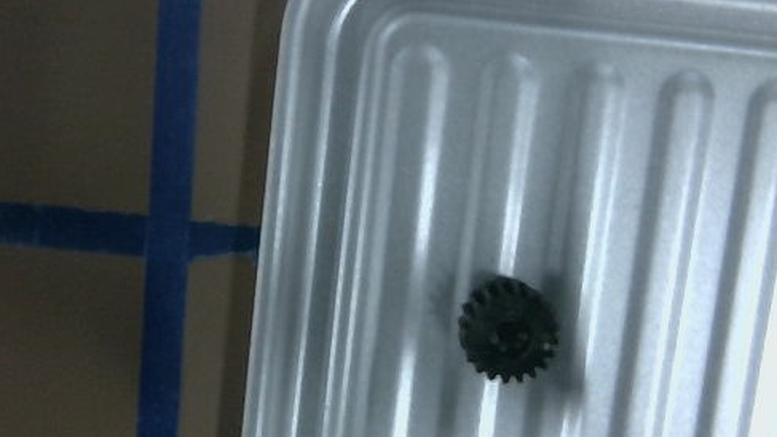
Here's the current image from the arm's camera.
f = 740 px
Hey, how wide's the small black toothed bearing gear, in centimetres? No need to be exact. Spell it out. Two centimetres.
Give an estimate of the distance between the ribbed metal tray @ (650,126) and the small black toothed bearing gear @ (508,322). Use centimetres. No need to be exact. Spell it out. Five centimetres.
